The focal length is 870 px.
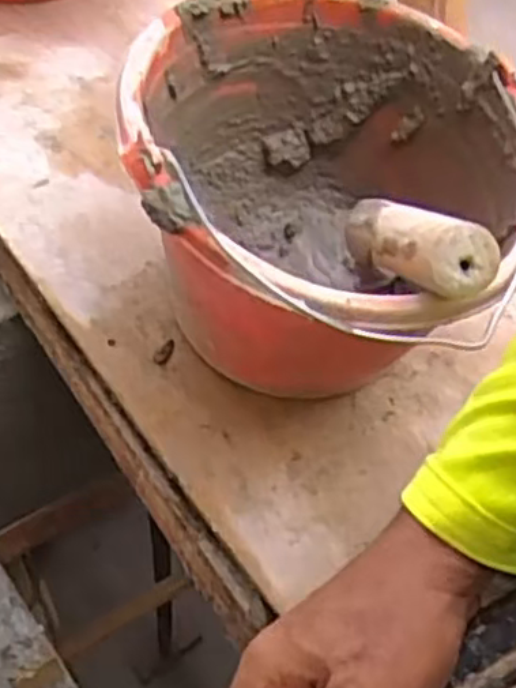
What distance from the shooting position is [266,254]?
0.598 metres

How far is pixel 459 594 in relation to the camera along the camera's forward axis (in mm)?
329

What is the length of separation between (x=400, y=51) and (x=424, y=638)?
0.364 m

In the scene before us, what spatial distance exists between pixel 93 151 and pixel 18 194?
6.8 cm

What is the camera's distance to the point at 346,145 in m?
0.590

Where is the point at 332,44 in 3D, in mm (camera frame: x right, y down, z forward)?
(48, -192, 556)

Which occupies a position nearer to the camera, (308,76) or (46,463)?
(308,76)

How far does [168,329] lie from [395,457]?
165 mm

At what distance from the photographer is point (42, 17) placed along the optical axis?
76.8 cm

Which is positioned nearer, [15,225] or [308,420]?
[308,420]

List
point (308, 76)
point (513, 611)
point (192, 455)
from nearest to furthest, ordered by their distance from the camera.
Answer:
point (513, 611) < point (192, 455) < point (308, 76)

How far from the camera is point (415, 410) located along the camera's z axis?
550mm

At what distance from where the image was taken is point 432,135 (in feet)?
1.795

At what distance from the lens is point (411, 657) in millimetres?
315

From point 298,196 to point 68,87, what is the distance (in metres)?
0.229

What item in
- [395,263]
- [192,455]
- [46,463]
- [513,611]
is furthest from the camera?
[46,463]

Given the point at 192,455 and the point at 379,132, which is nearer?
the point at 192,455

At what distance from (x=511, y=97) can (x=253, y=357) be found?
204 millimetres

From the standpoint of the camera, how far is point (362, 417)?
1.773ft

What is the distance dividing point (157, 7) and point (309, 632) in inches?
25.08

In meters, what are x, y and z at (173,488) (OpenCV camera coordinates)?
(-0.049, 0.084, 0.513)

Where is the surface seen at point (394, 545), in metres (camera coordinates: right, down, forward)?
(0.052, 0.077, 0.337)

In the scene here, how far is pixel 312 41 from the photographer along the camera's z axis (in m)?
0.557
